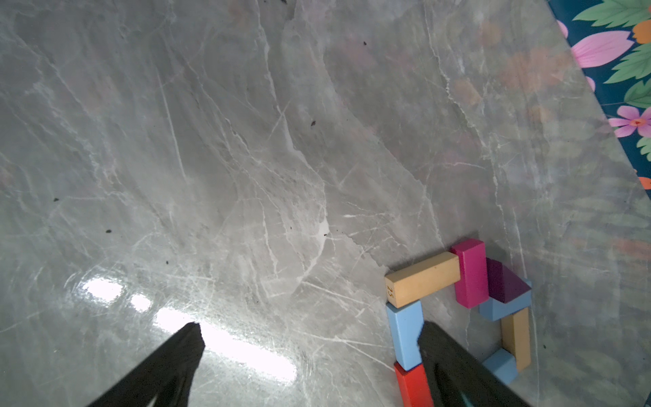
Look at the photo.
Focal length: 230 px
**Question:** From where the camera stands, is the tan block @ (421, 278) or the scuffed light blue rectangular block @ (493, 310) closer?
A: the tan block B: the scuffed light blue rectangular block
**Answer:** A

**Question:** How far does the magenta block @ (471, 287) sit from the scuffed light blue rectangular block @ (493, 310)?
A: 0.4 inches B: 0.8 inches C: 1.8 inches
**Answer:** C

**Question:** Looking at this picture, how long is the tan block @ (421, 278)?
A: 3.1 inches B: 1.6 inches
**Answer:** A

